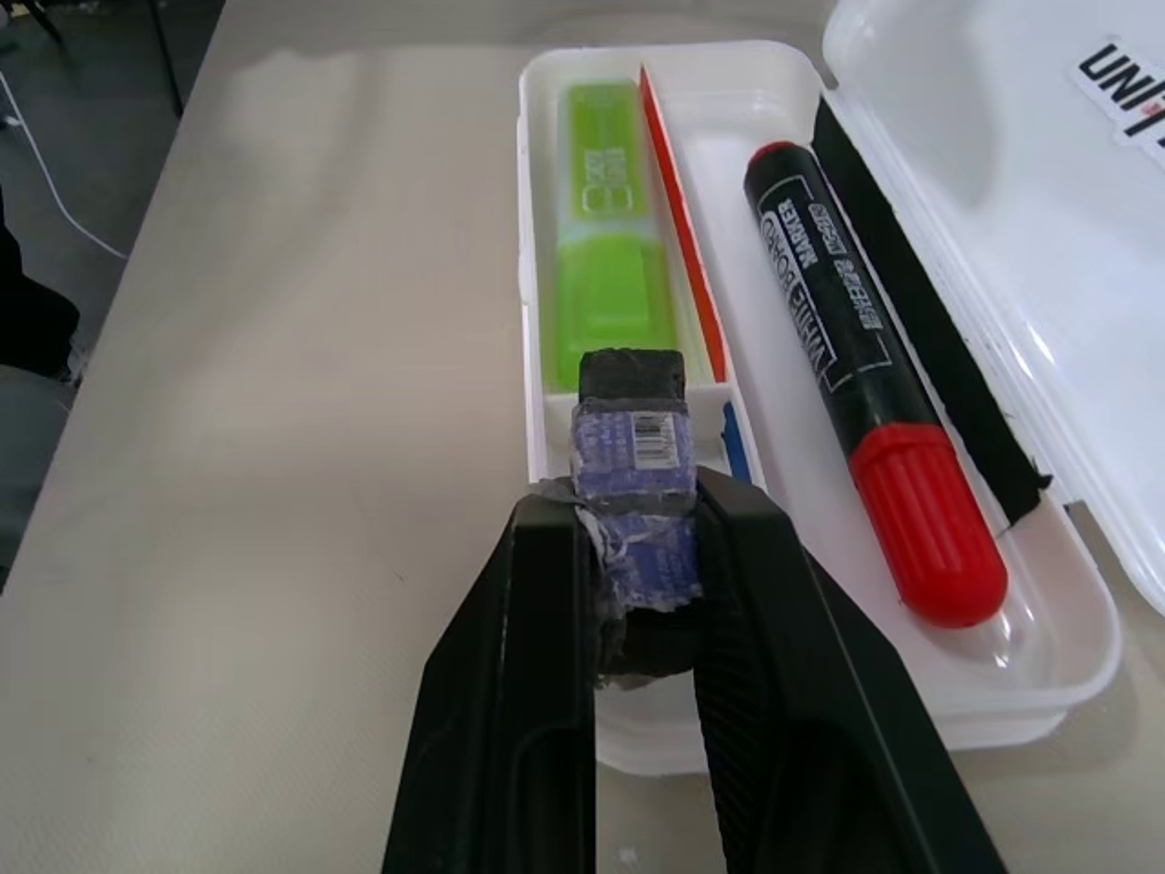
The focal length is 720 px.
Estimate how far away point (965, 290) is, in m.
0.168
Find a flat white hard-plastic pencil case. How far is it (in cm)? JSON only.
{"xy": [1020, 219], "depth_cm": 16.9}
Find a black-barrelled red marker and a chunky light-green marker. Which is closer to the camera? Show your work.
Black-barrelled red marker: pixel (871, 428), depth ≈ 14.0 cm
Chunky light-green marker: pixel (607, 226), depth ≈ 17.5 cm
Depths: 14.0 < 17.5
Answer: black-barrelled red marker
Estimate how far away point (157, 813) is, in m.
0.123
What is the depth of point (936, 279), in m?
0.169
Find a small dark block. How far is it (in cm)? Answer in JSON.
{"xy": [638, 456], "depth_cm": 8.7}
